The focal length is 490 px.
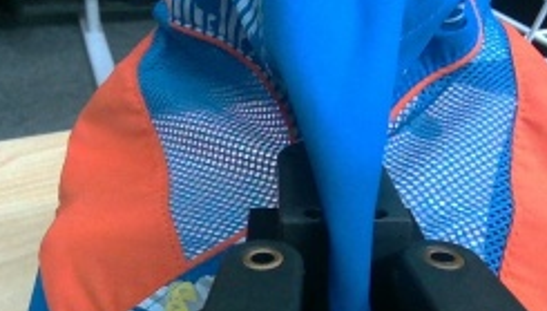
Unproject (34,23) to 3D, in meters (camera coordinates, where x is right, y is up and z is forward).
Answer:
(-0.812, 0.448, 1.661)

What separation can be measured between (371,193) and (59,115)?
4.602 feet

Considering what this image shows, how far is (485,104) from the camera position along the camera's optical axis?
0.473 feet

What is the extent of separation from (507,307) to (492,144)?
8.0cm

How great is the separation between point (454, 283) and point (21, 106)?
4.852 ft

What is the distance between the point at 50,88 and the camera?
1.422 m

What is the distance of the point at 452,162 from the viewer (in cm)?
12.9

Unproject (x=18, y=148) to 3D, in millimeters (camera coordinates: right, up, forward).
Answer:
(-224, 6, 428)

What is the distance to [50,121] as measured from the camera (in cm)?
132.4

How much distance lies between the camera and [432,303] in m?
0.064

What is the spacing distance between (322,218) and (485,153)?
68 millimetres

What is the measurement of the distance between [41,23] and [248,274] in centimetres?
184.1

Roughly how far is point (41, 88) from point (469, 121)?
1.482 metres

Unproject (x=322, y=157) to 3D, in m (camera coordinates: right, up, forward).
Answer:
(0.009, 0.000, 0.092)

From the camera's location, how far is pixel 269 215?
3.75 inches

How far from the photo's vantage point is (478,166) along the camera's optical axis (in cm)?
12.8

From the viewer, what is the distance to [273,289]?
6.8 cm

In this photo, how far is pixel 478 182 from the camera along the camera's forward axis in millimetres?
124
